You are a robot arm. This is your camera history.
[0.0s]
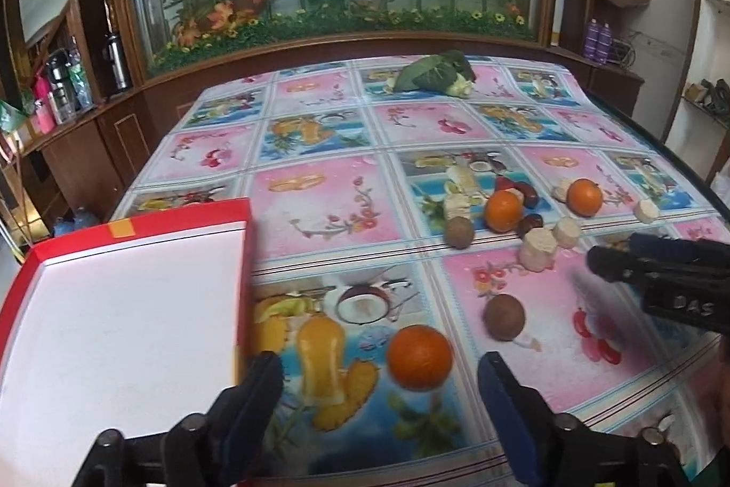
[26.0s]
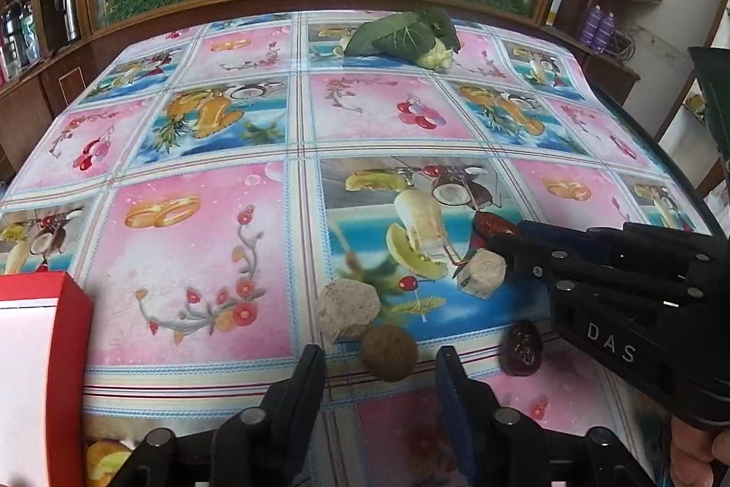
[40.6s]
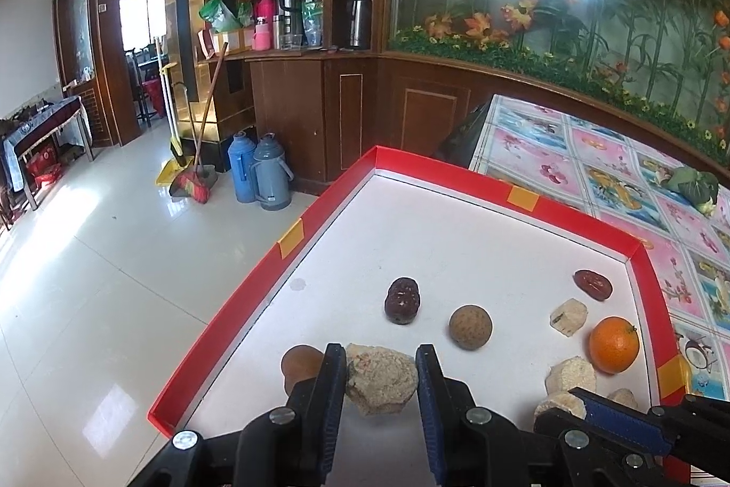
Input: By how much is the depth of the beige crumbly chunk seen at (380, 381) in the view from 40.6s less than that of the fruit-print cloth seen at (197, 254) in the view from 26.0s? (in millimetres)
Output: 40
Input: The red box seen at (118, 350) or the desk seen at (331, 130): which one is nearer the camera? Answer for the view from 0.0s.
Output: red box
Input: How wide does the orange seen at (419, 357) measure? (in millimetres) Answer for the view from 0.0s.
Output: 33
